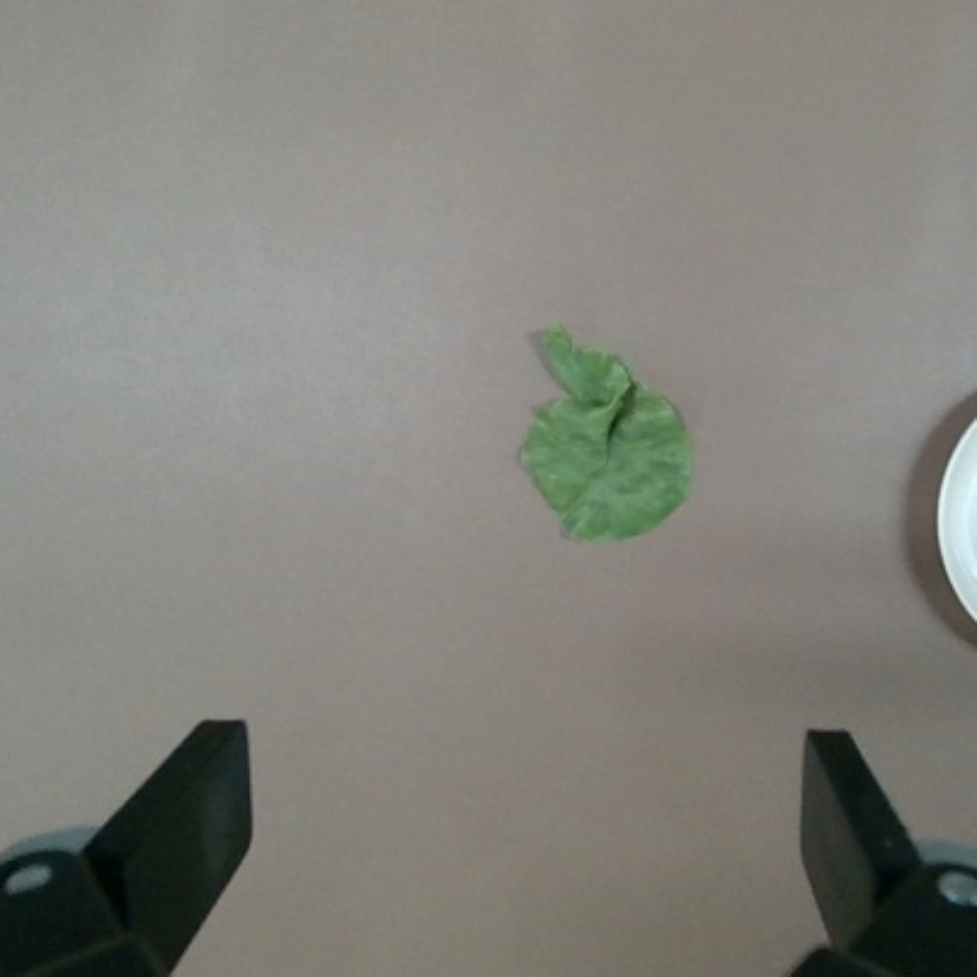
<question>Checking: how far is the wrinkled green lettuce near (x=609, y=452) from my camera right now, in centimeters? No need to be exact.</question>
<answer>62 cm</answer>
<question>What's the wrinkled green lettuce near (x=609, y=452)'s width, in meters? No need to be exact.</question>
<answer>0.11 m</answer>
